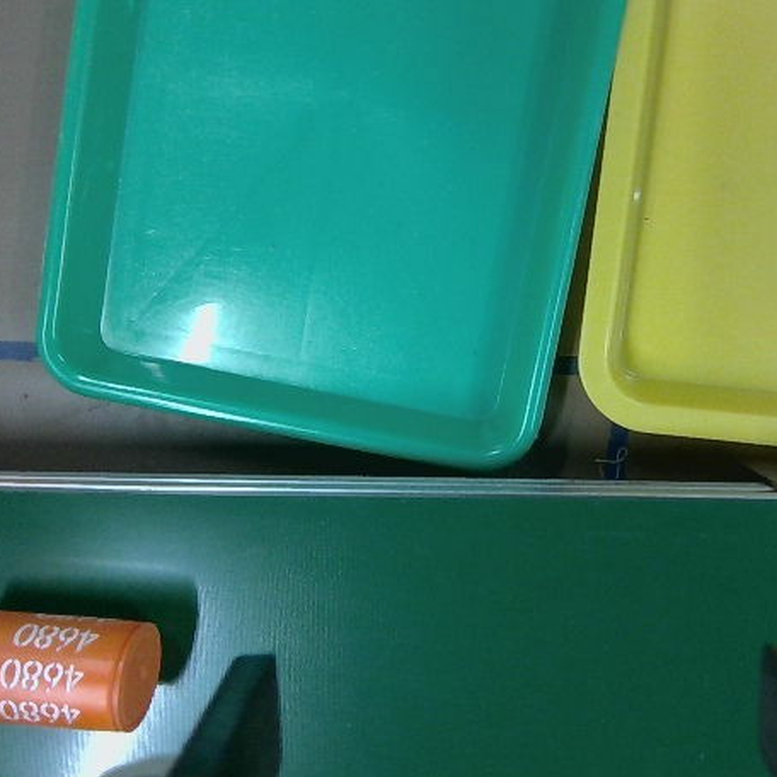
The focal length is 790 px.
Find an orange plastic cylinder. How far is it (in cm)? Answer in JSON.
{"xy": [5, 667], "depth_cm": 32.6}
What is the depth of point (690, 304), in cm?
40.0
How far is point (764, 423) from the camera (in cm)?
38.1
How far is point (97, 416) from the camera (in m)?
0.418
